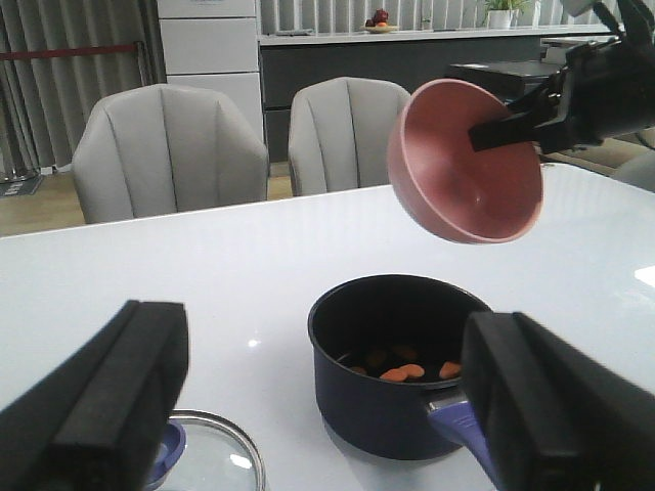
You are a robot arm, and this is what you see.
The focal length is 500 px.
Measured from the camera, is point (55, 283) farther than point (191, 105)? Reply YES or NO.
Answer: NO.
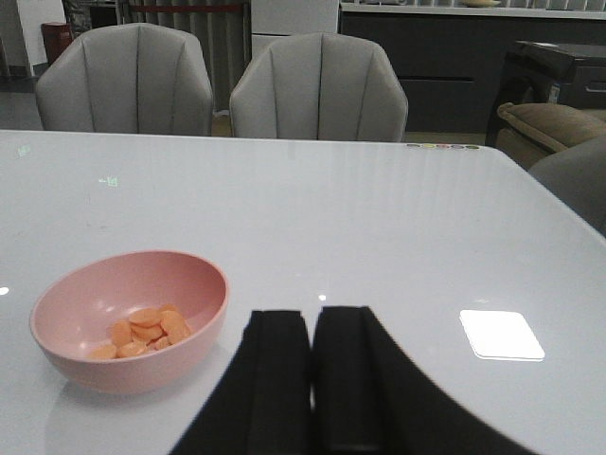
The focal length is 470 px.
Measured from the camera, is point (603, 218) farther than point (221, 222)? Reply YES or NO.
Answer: YES.
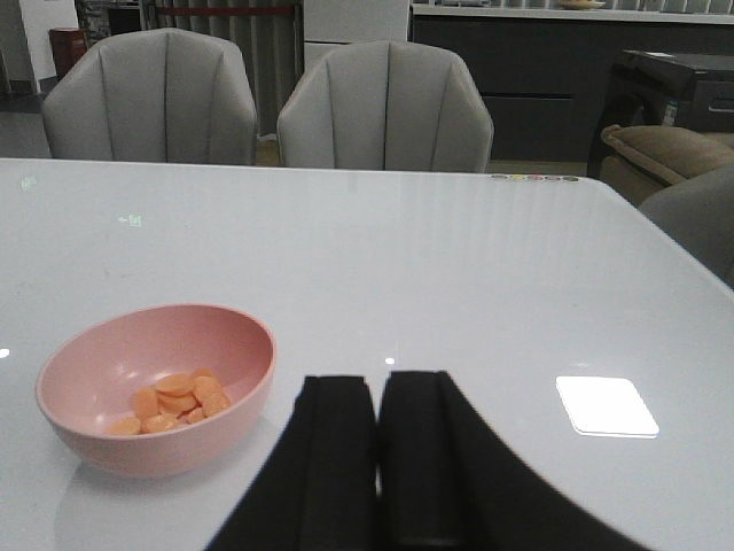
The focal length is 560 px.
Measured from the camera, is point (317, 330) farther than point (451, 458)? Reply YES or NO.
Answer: YES.
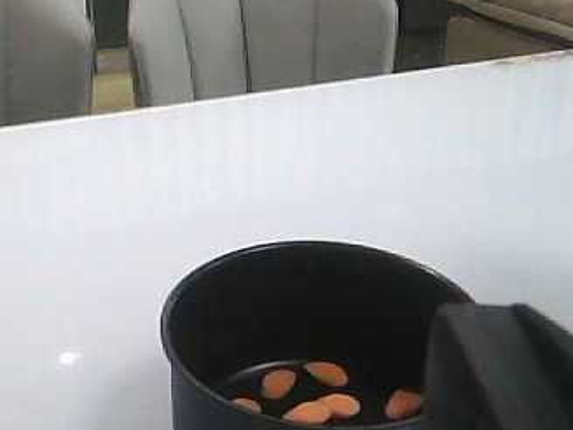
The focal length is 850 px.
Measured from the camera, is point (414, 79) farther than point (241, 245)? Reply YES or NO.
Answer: YES.
